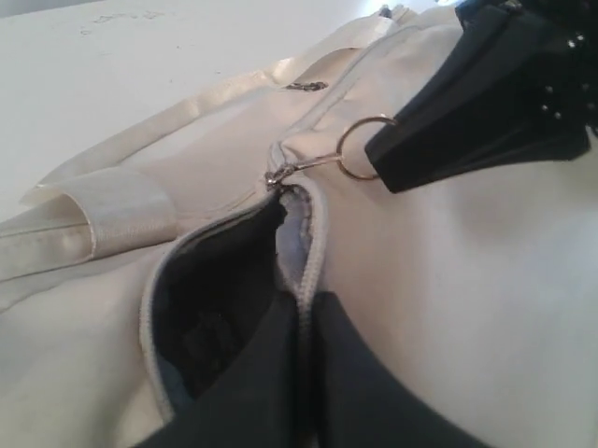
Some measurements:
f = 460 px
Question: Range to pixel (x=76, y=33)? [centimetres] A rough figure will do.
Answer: ~43 centimetres

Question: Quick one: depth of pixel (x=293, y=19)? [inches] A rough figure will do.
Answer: ~22 inches

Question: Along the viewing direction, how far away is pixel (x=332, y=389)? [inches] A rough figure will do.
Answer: ~3 inches

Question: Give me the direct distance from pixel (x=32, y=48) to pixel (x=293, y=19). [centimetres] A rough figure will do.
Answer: ~28 centimetres

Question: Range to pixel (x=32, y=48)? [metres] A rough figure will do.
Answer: ~0.40 metres

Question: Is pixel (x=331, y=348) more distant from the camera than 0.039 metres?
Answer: yep

